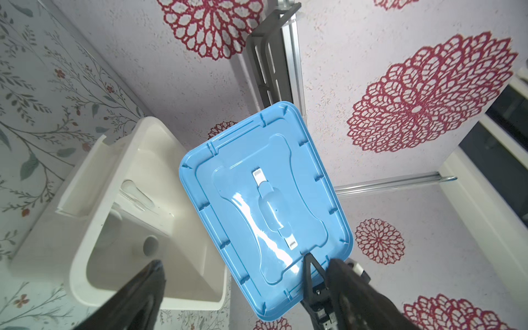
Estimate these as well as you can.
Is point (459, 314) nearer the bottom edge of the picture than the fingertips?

Yes.

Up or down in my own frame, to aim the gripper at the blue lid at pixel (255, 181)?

Shift down.

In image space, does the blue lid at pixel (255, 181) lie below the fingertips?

No.

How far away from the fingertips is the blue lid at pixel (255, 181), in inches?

9.4 inches from the fingertips.

